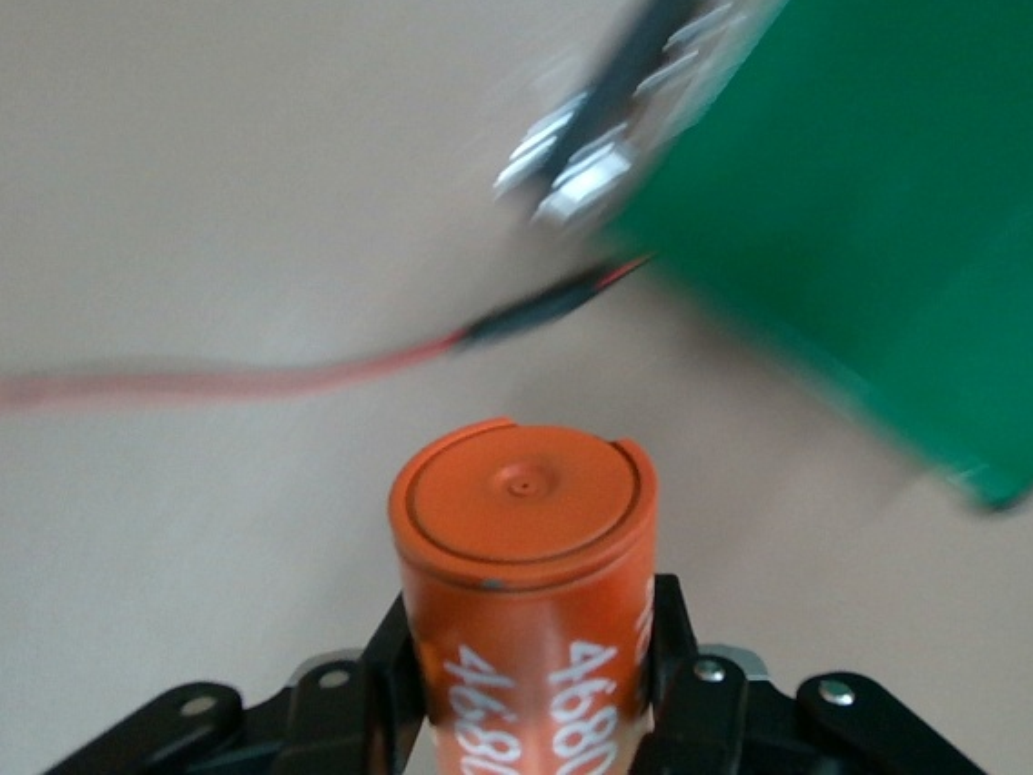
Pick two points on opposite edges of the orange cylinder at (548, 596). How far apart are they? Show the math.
Real span: about 4.1 cm
Edge pixels: (404, 596), (651, 596)
Span in the image = 651 - 404 = 247 px
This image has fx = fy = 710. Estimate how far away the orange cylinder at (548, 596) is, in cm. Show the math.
Distance from the camera = focal length * real span / span in the image = 710 * 4.1 / 247 = 11.8 cm
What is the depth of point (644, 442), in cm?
27.9
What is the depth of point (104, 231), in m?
0.250
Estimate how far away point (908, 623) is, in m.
0.308
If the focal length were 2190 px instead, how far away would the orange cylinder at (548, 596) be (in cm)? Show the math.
Distance from the camera = focal length * real span / span in the image = 2190 * 4.1 / 247 = 36.4 cm
